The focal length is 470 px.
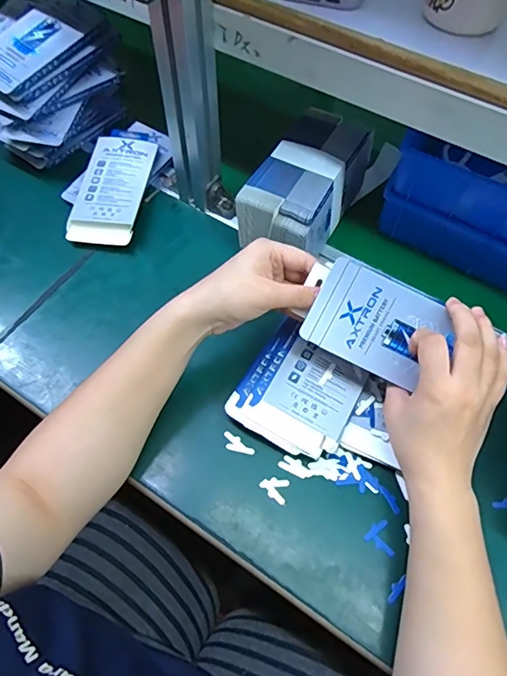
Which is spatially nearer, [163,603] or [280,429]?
[280,429]

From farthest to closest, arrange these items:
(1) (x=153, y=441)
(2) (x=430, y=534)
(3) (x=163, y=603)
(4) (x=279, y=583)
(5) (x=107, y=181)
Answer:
(5) (x=107, y=181)
(3) (x=163, y=603)
(1) (x=153, y=441)
(4) (x=279, y=583)
(2) (x=430, y=534)

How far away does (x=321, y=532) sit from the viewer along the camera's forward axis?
0.410 m

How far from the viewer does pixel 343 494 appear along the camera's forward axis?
0.424m

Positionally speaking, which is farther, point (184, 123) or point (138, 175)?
point (138, 175)

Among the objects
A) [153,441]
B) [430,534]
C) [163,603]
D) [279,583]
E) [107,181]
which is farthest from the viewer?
[107,181]

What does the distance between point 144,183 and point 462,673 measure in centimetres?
55.5

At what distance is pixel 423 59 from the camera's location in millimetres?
355

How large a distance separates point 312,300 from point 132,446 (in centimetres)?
20.0

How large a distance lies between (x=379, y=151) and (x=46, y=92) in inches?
16.19

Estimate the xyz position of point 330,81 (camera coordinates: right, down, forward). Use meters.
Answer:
(0.065, -0.217, 0.401)

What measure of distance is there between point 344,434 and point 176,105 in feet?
1.193

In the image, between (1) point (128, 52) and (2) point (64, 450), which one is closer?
(2) point (64, 450)

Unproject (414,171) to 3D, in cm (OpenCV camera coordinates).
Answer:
(16.6, -17.2, 48.8)

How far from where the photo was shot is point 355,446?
43.7 cm

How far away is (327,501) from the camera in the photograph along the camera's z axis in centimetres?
42.2

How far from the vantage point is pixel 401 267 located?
0.606 metres

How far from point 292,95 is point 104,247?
394mm

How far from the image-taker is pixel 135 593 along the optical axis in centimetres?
49.9

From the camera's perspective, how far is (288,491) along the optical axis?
426mm

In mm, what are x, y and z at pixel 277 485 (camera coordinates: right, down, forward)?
(22, 134, 429)

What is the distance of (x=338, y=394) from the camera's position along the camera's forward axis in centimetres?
44.3

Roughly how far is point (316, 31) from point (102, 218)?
0.302 meters
